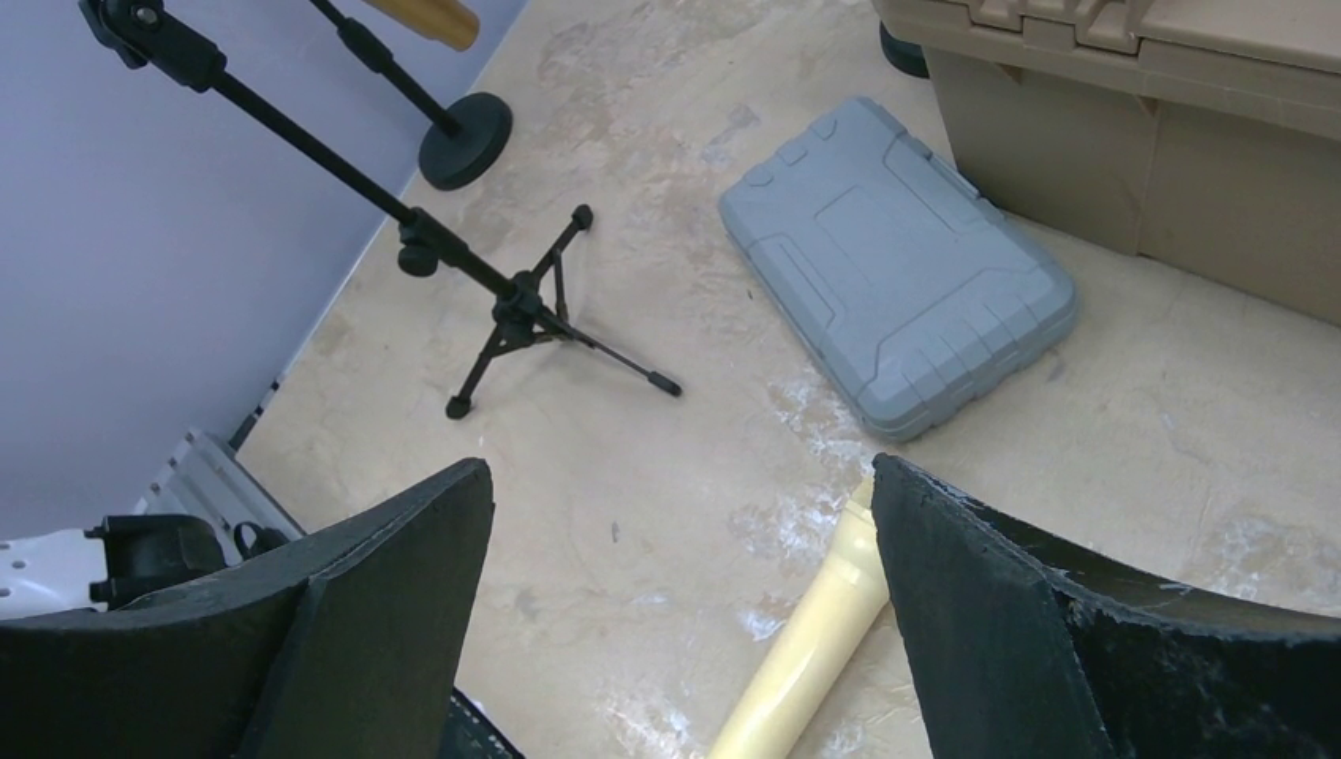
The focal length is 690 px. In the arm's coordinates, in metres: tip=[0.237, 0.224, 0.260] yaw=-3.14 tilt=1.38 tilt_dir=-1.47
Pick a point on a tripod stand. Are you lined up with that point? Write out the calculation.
Tripod stand: at (146, 43)
Where the gripper would land if it went straight down: (902, 672)
Gap right in the image: about -0.203 m
Gap up in the image: about 0.208 m
Image right, in the arm's axes = (cos(yaw), sin(yaw)) = (cos(-3.14), sin(-3.14)) = (-1.000, -0.002)
Image up, in the arm's axes = (-sin(yaw), cos(yaw)) = (0.002, -1.000)
Move = gap right * image right + gap up * image up = -0.203 * (-1.000, -0.002) + 0.208 * (0.002, -1.000) = (0.203, -0.208) m
Target = tip + move = (0.237, 0.224) + (0.203, -0.208) = (0.440, 0.016) m
Distance to move = sqrt(0.203^2 + (-0.208)^2) = 0.291 m
Lined up (within 0.02 m)? 0.291 >= 0.02, so no
